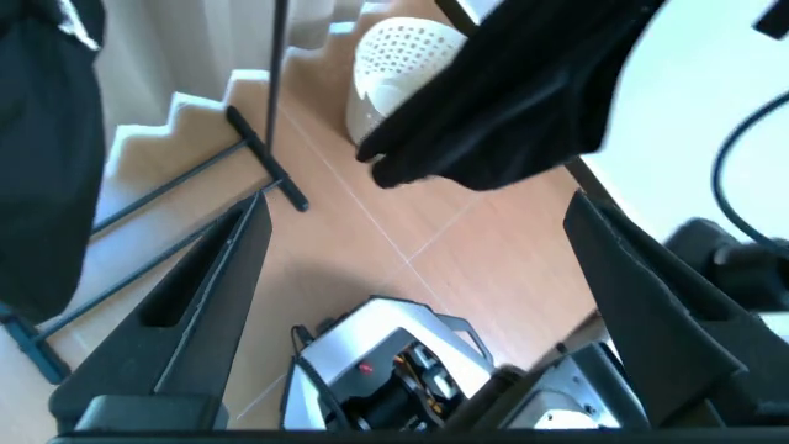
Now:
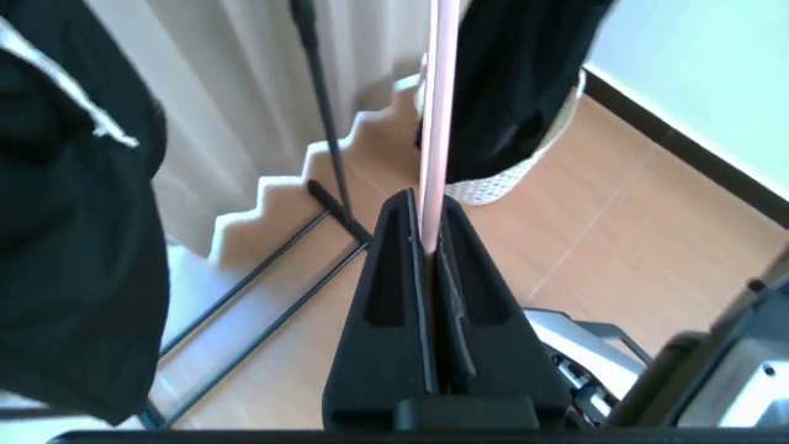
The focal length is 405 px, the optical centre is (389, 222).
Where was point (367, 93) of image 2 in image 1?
[302, 30]
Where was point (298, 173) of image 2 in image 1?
[220, 97]
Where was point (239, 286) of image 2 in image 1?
[139, 204]
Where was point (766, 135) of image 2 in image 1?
[617, 150]
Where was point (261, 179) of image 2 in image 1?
[176, 95]
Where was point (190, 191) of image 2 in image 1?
hidden
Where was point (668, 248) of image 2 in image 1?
[533, 227]
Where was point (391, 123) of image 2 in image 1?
[320, 66]
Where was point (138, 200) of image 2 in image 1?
[91, 102]
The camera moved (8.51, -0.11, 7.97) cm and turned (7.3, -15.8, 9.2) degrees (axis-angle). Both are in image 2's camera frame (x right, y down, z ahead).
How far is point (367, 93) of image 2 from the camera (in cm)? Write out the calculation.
Match in image 1: (302, 30)
Lens distortion: small
Without the rotation = (302, 30) rotated by (-7.3, 15.8, -9.2) degrees = (393, 101)
Disparity in x = 393 − 367 = 26 px
Pixels from centre = 393 − 389 = 4 px
Depth = (focal length × move right − pixels from centre × move ahead) ÷ disparity = (405 × 8.51 − 4 × 7.97) ÷ 26 = (3446.55 − 31.88) ÷ 26 = 3414.67 ÷ 26 = 131.3 cm
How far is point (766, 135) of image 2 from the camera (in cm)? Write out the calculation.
Match in image 1: (617, 150)
Lens distortion: small
Without the rotation = (617, 150) rotated by (-7.3, 15.8, -9.2) degrees = (773, 140)
Disparity in x = 773 − 766 = 7 px, too small to triangulate
Depth ≈ 119.4 cm
